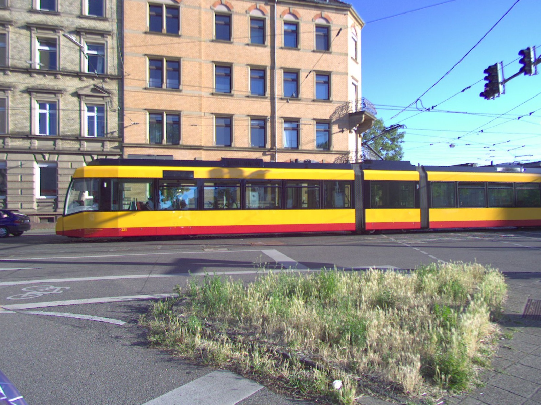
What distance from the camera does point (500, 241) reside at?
1261 cm

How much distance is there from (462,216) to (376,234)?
4.70m

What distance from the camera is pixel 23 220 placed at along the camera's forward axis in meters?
15.5

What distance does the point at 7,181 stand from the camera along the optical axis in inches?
734

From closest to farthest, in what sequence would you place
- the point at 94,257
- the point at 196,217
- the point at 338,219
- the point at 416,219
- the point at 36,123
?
the point at 94,257
the point at 196,217
the point at 338,219
the point at 416,219
the point at 36,123

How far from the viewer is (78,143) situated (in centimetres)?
1975

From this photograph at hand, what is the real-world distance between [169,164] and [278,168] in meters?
4.60

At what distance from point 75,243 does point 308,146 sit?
51.6 feet

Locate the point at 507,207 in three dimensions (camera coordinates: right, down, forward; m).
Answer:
(12.05, 0.22, 17.73)

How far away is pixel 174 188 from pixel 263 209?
186 inches

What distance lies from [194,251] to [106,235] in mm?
4955

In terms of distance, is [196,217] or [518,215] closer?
[196,217]

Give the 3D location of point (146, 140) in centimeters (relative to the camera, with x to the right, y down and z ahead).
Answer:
(-769, -373, 2063)

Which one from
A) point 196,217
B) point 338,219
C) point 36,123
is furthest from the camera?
point 36,123

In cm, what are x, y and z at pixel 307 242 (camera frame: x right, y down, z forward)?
(139, 144, 1270)

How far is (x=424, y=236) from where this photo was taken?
14796 mm

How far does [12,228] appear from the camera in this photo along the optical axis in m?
15.4

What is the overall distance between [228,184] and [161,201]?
3279mm

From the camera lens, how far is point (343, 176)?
50.6 feet

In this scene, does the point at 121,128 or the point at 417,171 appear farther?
the point at 121,128

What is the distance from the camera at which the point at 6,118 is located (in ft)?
61.4

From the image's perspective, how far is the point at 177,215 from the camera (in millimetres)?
13428

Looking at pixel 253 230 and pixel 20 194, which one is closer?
pixel 253 230
